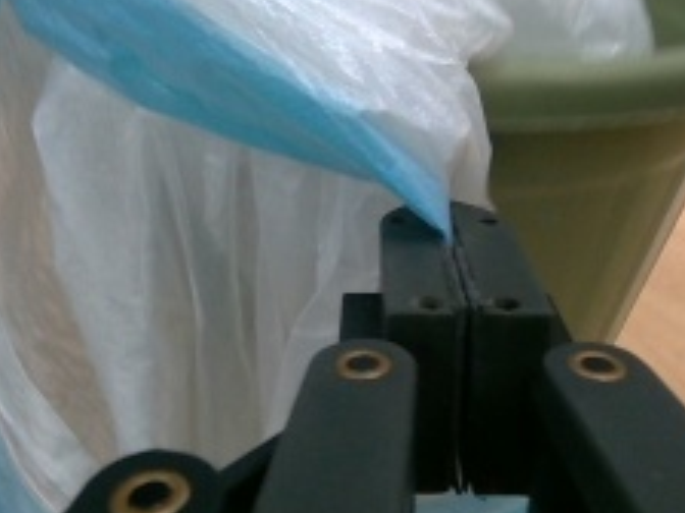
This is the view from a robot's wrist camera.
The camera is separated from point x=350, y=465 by 2.2 inches.
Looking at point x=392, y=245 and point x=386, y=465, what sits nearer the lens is point x=386, y=465.
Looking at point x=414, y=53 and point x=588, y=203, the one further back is point x=588, y=203.
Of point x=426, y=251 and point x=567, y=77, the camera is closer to point x=426, y=251.
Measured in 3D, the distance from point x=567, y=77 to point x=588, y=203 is 2.0 inches.
